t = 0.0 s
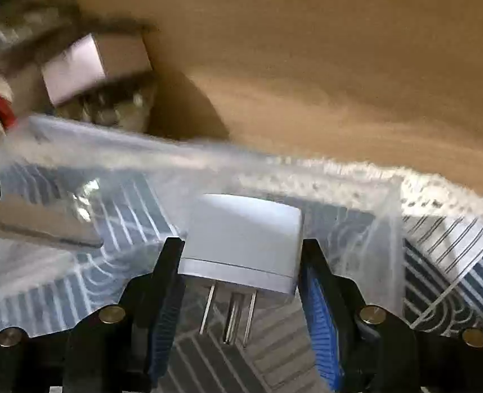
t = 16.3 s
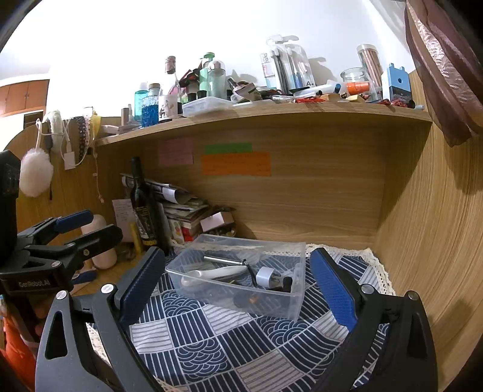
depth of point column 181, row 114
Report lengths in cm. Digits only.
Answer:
31.2
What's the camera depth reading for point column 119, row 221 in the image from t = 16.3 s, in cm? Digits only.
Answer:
51.4
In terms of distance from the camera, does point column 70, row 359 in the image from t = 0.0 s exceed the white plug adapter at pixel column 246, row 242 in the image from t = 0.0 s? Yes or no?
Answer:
no
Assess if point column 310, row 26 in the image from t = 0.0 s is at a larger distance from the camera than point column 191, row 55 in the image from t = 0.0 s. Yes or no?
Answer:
no
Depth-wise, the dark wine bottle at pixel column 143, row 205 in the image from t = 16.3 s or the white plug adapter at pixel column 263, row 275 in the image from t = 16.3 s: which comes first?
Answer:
white plug adapter
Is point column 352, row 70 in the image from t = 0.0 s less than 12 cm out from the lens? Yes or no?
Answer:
no
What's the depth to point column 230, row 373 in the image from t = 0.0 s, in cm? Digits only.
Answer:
17.7
